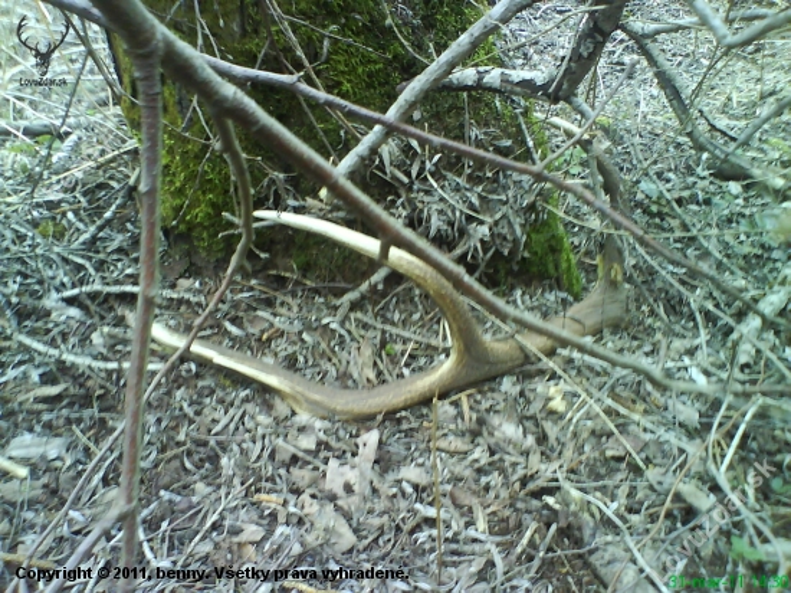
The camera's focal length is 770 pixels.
- Estimate the camera's range to the shed deer antler seen at (x=459, y=323). In cm, please. Just the number.
= 87
- Report the depth value at pixel (x=289, y=485). In cm, please. Just the number.
= 84
- Check if pixel (x=335, y=46) is closer to camera than pixel (x=688, y=173).
= Yep.
